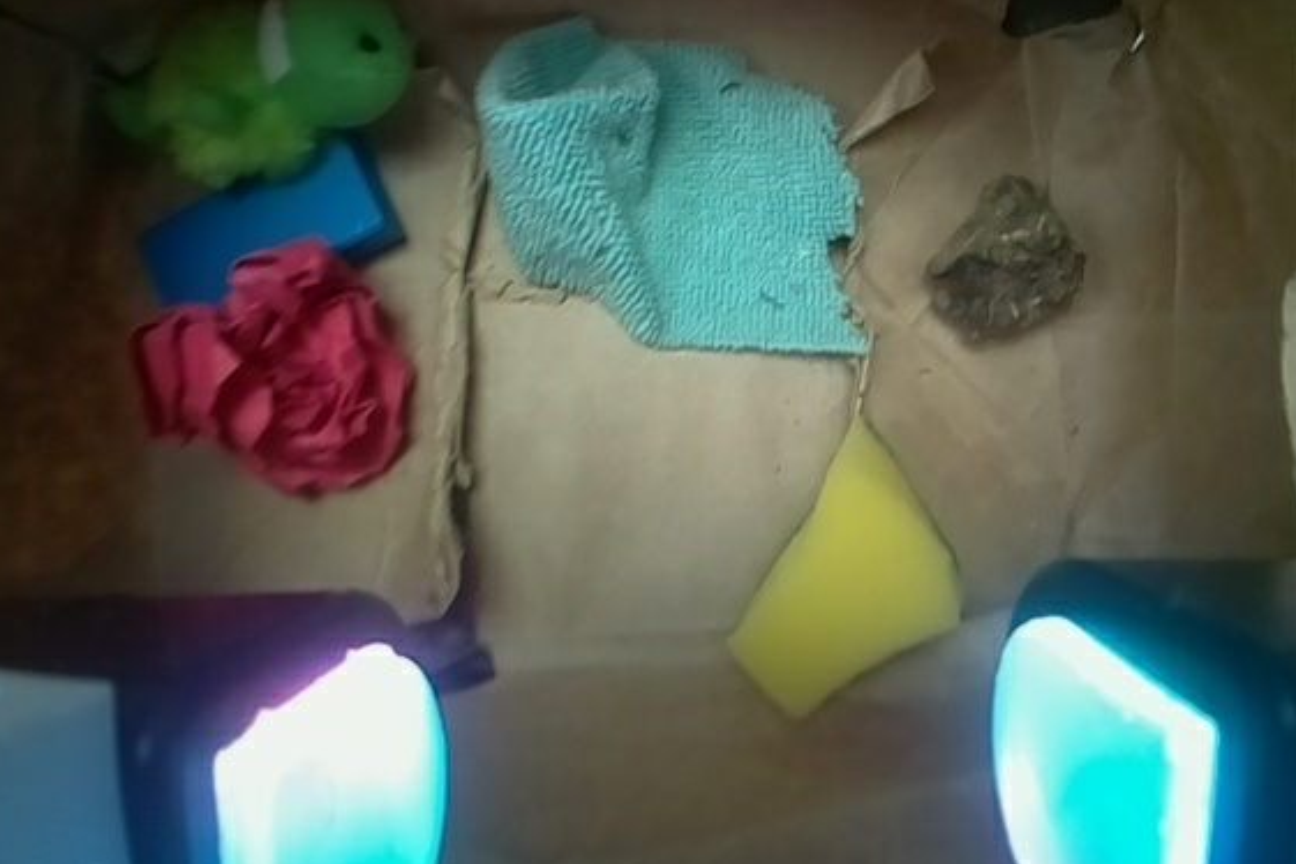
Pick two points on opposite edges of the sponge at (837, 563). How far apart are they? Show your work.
Physical size ≈ 4.9 cm
Edge pixels: (742, 622), (926, 510)
Apparent size = √((926 − 742)² + (622 − 510)²) = 215 px
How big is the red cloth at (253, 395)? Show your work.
Physical size ≈ 5.4 cm
Edge pixels: (172, 438), (387, 327)
Apparent size = √((387 − 172)² + (438 − 327)²) = 242 px
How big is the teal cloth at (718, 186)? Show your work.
Physical size ≈ 8.9 cm
Edge pixels: (492, 178), (859, 192)
Apparent size = √((859 − 492)² + (192 − 178)²) = 367 px
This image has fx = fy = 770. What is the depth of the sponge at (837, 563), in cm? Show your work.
Depth = focal length × physical size / apparent size = 770 × 4.9 / 215 = 17.5 cm
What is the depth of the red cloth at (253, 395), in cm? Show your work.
Depth = focal length × physical size / apparent size = 770 × 5.4 / 242 = 17.2 cm
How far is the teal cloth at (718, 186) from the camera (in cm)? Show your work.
Depth = focal length × physical size / apparent size = 770 × 8.9 / 367 = 18.7 cm
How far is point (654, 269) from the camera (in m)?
0.203
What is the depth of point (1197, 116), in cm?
15.1
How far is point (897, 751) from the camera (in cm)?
16.0
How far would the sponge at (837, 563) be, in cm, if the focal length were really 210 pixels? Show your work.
Depth = focal length × physical size / apparent size = 210 × 4.9 / 215 = 4.8 cm
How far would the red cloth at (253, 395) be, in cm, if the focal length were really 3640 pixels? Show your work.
Depth = focal length × physical size / apparent size = 3640 × 5.4 / 242 = 81.2 cm
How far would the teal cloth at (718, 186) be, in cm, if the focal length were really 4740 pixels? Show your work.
Depth = focal length × physical size / apparent size = 4740 × 8.9 / 367 = 114.9 cm
